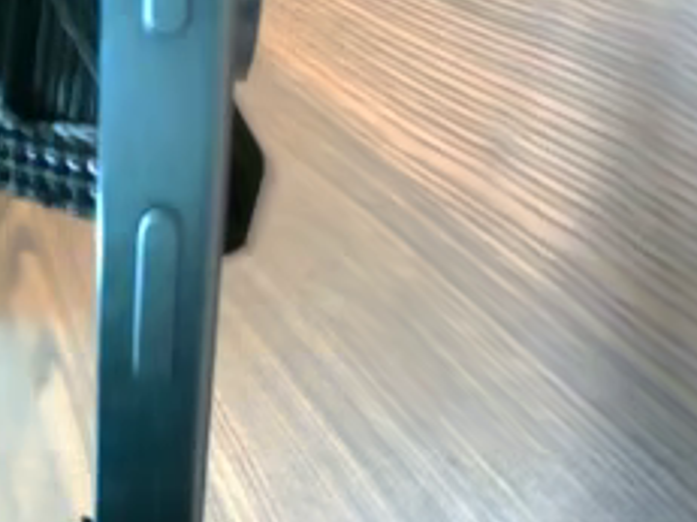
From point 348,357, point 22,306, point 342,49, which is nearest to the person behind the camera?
point 348,357

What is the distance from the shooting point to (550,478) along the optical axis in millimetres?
240

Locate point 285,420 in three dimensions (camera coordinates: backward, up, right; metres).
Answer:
(-0.341, -0.055, -0.023)

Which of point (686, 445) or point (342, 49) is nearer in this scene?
point (686, 445)

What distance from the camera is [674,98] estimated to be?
0.225 meters

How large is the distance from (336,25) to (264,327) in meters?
0.111

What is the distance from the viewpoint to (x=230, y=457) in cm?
36.9

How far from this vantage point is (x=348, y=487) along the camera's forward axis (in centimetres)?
30.4

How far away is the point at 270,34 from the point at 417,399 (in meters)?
0.171

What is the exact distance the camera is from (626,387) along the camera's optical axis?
8.92 inches

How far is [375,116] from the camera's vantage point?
31.8cm

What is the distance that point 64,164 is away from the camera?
136mm

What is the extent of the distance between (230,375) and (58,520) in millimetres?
216

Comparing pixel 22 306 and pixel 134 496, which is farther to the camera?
pixel 22 306

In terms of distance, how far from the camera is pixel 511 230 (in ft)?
0.857

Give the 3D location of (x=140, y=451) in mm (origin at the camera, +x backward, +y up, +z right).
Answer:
(-65, -13, -14)

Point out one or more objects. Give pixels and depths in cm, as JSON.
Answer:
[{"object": "phone", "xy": [167, 131], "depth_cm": 5.9}]

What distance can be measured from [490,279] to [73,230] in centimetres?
37.0
